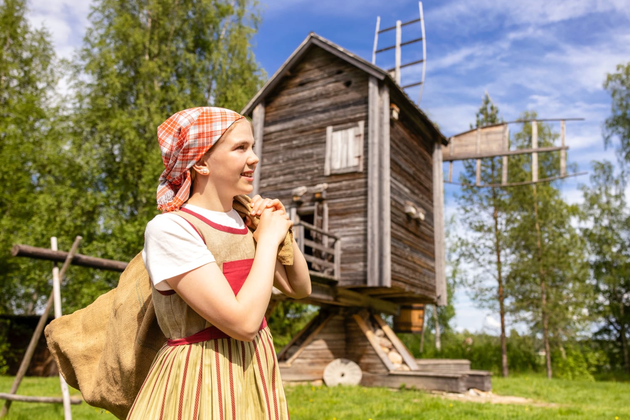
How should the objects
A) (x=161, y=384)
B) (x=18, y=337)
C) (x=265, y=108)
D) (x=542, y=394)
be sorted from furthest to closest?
(x=18, y=337)
(x=265, y=108)
(x=542, y=394)
(x=161, y=384)

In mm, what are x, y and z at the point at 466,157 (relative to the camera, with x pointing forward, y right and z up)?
(15296, 4583, 1573)

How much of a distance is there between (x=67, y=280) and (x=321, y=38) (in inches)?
508

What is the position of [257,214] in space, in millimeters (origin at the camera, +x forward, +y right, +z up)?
(1989, -217, -17)

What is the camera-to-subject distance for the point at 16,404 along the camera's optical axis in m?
9.48

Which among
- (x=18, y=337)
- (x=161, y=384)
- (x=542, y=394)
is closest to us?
(x=161, y=384)

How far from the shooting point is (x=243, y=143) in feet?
6.27

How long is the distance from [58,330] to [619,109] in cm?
2500

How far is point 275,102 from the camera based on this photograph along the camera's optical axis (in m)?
14.0

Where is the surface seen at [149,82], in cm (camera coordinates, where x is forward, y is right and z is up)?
(1972, -615, 479)

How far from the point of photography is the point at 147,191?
1780cm

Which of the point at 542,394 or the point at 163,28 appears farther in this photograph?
the point at 163,28

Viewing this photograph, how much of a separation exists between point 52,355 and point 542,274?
64.3 feet

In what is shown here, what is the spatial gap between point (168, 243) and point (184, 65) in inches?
791

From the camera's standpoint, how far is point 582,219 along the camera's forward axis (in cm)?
2141

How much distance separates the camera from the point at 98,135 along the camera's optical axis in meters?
18.6

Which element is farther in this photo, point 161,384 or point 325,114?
point 325,114

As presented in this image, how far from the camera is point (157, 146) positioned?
19.6 metres

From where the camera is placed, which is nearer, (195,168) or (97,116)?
(195,168)

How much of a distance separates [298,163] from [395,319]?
243 inches

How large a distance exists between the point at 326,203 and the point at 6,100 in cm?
1560

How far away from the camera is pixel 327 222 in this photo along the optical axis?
39.7 ft

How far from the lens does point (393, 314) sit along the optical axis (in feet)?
51.2
